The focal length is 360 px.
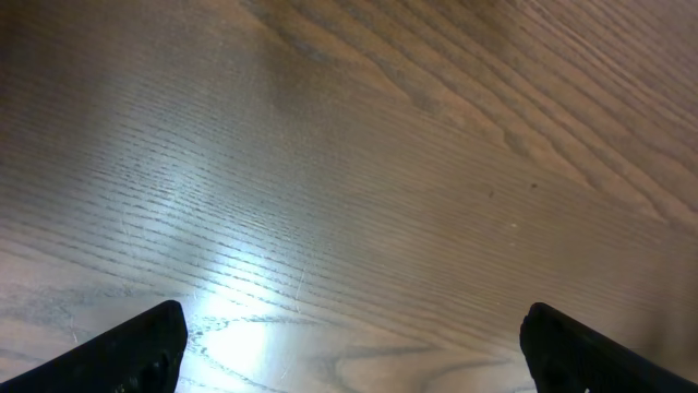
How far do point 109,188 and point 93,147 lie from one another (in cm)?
2.6

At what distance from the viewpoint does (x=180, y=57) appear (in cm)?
20.4

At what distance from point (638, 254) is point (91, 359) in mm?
424

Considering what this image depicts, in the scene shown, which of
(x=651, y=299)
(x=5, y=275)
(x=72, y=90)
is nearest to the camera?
(x=72, y=90)

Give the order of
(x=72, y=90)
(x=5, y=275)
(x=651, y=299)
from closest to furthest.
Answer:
(x=72, y=90) < (x=5, y=275) < (x=651, y=299)

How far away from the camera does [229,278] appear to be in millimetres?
254

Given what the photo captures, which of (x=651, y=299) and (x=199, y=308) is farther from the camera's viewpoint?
(x=651, y=299)

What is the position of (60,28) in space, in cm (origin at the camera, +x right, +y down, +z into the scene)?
(-15.7, -9.0, 18.8)

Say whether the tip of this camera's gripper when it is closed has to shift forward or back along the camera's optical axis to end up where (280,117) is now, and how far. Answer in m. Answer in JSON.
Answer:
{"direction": "forward", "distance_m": 0.132}

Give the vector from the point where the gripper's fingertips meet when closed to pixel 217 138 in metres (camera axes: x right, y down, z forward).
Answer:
(-0.084, -0.071, 0.127)

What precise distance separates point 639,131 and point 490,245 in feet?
0.512

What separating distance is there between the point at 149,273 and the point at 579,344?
0.823 feet

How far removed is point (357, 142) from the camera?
24.3cm

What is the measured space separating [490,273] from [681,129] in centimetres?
20.4

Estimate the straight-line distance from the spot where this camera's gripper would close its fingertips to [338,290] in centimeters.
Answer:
18.6

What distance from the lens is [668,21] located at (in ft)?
0.869

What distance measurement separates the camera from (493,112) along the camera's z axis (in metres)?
0.258

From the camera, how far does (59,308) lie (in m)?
0.235

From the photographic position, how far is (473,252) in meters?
0.293

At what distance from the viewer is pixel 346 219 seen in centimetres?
25.9

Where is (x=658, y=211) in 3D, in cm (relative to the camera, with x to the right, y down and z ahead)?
(28.4, 1.3, 32.5)

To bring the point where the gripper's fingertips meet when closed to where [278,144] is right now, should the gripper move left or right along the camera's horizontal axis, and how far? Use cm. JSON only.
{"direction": "left", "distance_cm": 4.7}

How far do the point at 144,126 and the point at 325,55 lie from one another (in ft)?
0.387

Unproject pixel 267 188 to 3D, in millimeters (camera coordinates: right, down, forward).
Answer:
(-57, -6, 239)

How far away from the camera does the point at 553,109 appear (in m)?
0.267

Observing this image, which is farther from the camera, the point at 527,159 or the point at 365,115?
the point at 527,159
